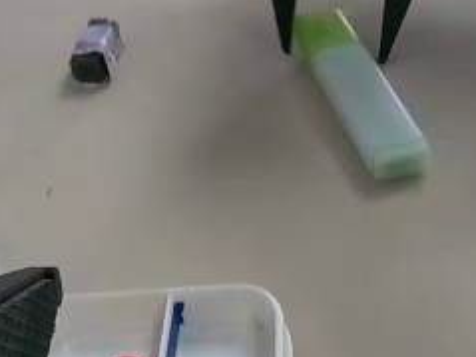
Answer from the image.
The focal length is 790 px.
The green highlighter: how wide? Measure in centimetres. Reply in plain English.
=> Somewhere near 2.7 centimeters.
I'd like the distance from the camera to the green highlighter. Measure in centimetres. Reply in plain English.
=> About 31.5 centimeters.
